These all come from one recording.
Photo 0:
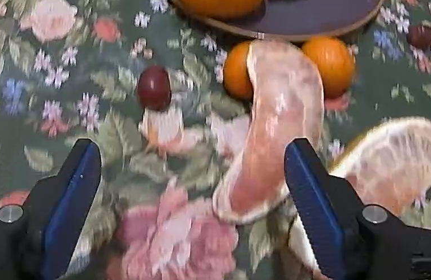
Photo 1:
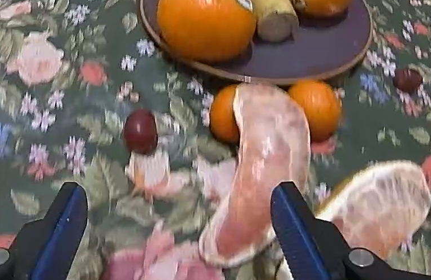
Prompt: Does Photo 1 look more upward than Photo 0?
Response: Yes.

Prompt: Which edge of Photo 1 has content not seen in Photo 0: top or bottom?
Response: Top.

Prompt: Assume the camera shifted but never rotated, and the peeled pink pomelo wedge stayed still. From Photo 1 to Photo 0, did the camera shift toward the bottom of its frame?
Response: Yes.

